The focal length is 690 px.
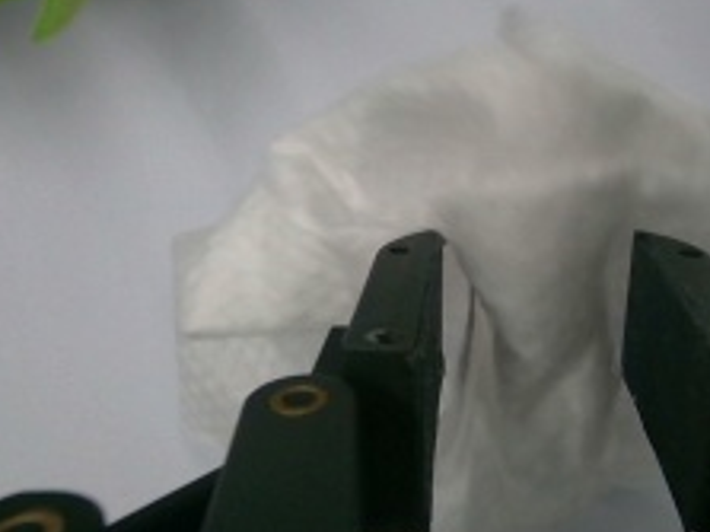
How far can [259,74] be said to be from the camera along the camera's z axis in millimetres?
167

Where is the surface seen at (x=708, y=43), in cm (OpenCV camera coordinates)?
(7.8, -4.9, 14.0)

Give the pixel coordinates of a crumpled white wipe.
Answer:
(507, 237)

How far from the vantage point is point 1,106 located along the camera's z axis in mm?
181

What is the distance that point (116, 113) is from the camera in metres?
0.173

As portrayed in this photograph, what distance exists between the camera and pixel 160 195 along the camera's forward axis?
0.165m

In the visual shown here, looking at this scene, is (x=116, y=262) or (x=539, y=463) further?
(x=116, y=262)

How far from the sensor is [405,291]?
0.277ft

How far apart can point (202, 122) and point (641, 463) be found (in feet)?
0.393

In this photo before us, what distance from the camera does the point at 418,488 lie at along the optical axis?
7.1cm

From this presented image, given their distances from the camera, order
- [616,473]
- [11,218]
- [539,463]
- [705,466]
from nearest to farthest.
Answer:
[705,466] < [539,463] < [616,473] < [11,218]

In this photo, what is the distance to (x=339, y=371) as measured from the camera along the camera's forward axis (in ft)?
0.253

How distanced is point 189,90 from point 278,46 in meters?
0.023

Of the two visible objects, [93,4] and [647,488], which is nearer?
[647,488]

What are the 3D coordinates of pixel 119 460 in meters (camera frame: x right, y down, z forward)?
(-0.047, 0.040, 0.153)

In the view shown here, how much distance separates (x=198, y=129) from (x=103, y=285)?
4.1 cm

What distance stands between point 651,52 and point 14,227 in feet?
0.493

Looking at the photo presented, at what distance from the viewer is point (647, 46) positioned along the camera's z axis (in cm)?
14.4
